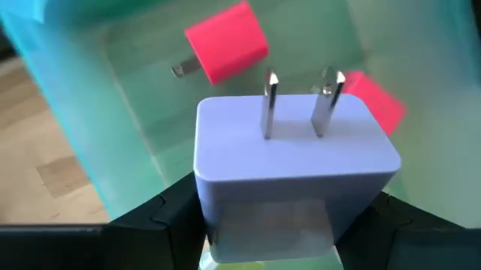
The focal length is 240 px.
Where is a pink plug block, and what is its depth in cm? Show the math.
Position in the image: (226, 37)
Endpoints: (198, 58), (260, 27)
Size in pixels = √((260 − 198)² + (58 − 27)²) = 69 px
Physical size ≈ 4.1 cm
Depth = focal length × physical size ÷ size in pixels = 240 × 4.1 ÷ 69 = 14.3 cm
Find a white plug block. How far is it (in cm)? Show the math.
Position in the image: (288, 186)
Endpoints: (196, 180), (394, 174)
Size in pixels = √((394 − 196)² + (180 − 174)²) = 198 px
Physical size ≈ 4.4 cm
Depth = focal length × physical size ÷ size in pixels = 240 × 4.4 ÷ 198 = 5.3 cm
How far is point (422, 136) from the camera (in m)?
0.193
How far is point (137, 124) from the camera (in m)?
0.173
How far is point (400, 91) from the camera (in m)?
0.188
